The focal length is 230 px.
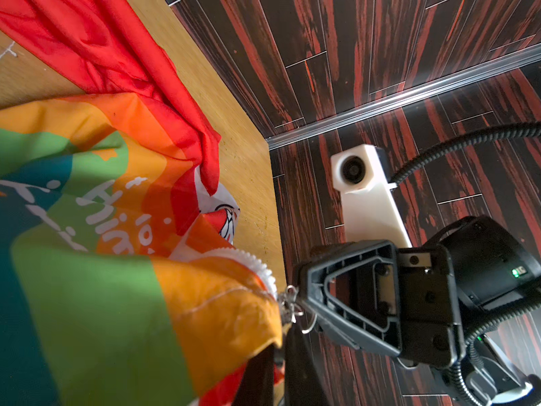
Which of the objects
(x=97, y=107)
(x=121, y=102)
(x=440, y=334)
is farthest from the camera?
(x=121, y=102)

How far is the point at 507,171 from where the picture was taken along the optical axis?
61.4 centimetres

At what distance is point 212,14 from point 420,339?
23.40 inches

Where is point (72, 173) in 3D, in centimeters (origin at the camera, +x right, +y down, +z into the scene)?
(-14.4, -2.0, 17.2)

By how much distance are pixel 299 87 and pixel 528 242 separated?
72.0 cm

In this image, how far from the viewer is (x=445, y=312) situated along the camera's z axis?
0.428ft

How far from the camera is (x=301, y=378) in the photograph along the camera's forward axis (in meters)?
0.064

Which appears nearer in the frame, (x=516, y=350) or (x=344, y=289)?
(x=344, y=289)

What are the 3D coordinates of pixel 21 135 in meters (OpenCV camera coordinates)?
(-0.176, -0.044, 0.169)

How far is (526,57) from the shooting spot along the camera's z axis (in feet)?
2.161

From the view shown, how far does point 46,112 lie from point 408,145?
32.93 inches

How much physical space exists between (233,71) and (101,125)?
47.1cm

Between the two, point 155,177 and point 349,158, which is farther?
point 155,177

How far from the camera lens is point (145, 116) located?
251 mm

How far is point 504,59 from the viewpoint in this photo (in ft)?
2.199

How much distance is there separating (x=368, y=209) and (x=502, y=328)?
686 mm

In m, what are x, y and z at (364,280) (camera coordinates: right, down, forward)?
(0.063, 0.048, 0.148)

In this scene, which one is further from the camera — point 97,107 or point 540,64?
point 540,64

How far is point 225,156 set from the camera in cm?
50.9

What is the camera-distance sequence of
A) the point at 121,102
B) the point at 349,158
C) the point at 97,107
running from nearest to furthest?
the point at 349,158
the point at 97,107
the point at 121,102

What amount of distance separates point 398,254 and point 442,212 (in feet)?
2.105

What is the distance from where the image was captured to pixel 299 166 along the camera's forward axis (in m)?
0.852

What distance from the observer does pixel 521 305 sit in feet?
0.529
